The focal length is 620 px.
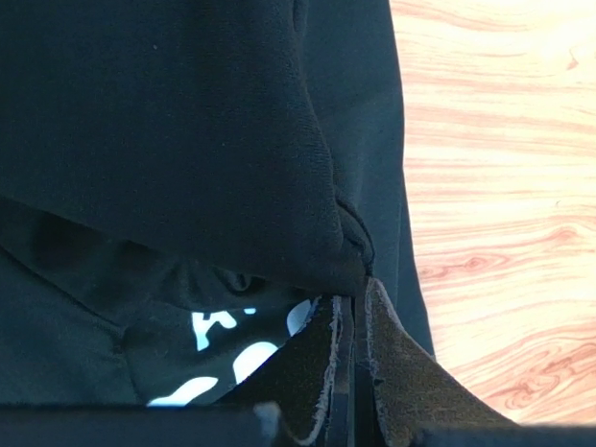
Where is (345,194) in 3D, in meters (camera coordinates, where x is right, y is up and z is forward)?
(0.015, 0.009, 0.191)

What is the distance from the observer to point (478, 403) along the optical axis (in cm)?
7.8

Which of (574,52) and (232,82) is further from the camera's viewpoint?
(574,52)

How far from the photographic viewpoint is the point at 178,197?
0.525 ft

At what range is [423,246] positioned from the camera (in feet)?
0.802

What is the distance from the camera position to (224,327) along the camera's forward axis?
19.5 cm

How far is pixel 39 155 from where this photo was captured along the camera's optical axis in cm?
14.9

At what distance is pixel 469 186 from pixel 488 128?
0.97 inches

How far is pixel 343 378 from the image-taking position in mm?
89

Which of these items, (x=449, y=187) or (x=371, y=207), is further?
(x=449, y=187)

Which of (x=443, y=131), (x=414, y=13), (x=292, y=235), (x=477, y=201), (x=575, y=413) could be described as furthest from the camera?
(x=575, y=413)

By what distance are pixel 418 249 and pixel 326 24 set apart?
0.102 metres

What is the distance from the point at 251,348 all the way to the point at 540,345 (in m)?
0.189

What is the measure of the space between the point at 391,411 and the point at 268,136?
0.097 meters

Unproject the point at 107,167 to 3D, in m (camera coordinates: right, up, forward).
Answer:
(-0.046, 0.014, 0.155)

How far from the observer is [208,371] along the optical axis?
0.194m

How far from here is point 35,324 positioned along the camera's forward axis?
16.5 cm

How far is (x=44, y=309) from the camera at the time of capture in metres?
0.165

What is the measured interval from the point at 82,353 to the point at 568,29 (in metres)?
0.218

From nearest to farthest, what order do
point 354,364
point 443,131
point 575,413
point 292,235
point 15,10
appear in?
point 354,364, point 15,10, point 292,235, point 443,131, point 575,413

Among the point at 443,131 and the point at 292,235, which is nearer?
the point at 292,235

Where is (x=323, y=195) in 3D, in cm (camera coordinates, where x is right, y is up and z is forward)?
(0.7, 0.7, 16.0)

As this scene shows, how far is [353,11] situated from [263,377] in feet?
0.423
